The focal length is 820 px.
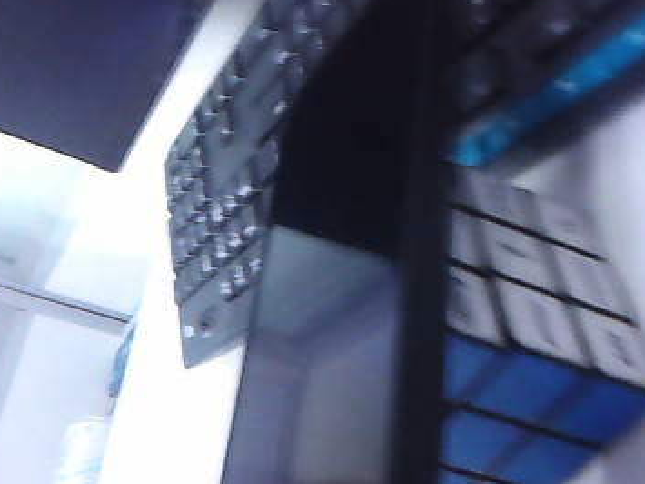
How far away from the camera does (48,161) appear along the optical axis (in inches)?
26.02

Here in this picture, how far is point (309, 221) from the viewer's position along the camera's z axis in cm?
19.5

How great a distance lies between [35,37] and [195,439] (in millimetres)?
236

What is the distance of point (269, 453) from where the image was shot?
175mm

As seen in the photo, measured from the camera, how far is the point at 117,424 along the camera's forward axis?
26.69 inches

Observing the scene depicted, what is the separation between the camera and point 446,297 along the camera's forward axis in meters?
0.14

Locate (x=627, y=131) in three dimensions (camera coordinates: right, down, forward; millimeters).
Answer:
(76, -28, 208)

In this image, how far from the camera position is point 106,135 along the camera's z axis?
447 mm

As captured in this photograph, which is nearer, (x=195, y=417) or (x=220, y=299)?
(x=220, y=299)

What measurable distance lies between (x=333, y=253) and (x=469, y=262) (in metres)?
0.03

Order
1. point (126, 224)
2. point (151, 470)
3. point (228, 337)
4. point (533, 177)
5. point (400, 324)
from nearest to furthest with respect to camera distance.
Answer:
point (400, 324)
point (533, 177)
point (228, 337)
point (151, 470)
point (126, 224)

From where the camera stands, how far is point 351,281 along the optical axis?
0.526 feet

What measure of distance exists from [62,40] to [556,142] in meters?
0.25

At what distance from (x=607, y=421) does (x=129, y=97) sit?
30.6cm

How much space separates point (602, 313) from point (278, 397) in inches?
2.88

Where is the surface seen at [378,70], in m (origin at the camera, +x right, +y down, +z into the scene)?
(0.013, -0.039, 0.184)

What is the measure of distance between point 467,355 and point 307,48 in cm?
19.2

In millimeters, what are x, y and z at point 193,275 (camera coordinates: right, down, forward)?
(-71, 19, 457)

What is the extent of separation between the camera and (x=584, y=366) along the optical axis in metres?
0.17

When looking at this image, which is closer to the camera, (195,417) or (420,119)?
(420,119)

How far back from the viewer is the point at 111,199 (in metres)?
0.69

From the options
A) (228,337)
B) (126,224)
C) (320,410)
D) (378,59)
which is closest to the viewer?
(320,410)

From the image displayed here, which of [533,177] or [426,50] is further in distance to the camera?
[533,177]
